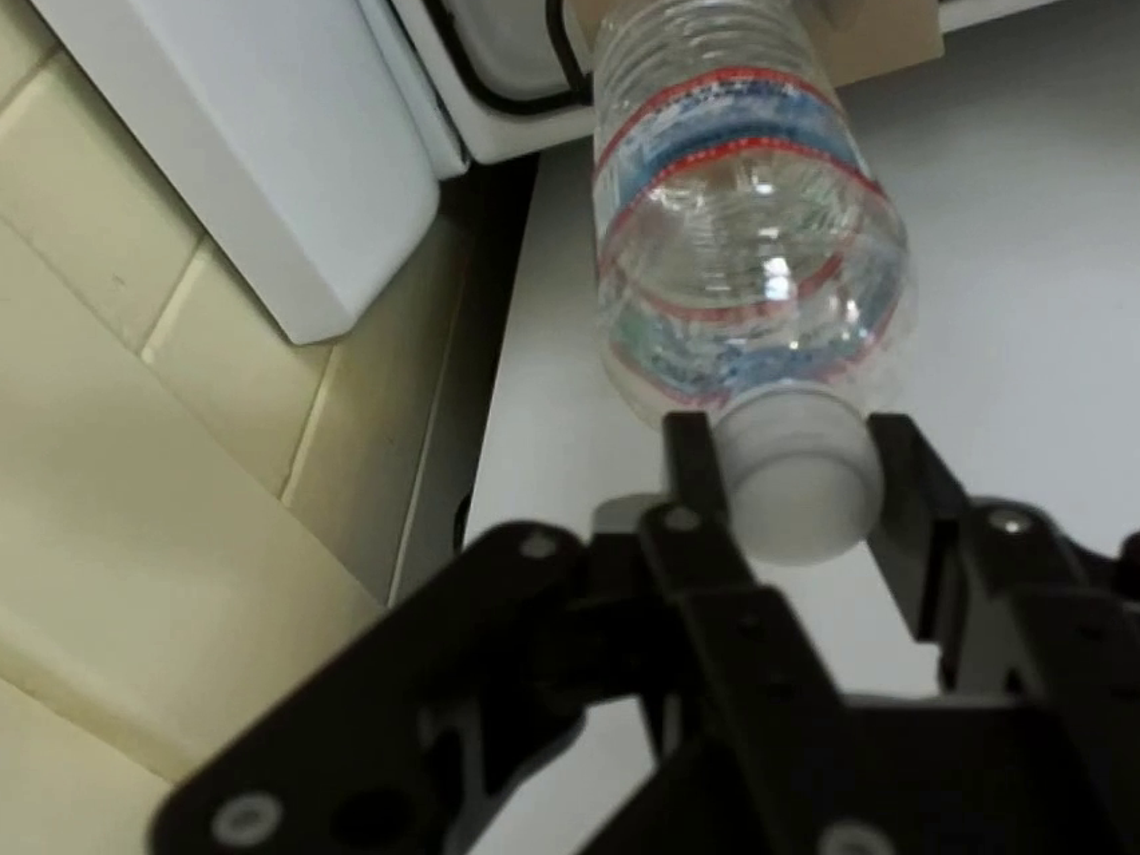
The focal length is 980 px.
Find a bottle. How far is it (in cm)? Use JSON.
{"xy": [755, 281], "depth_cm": 18.5}
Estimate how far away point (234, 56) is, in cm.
35.0
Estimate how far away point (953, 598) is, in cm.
12.9
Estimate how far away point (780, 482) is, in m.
0.16
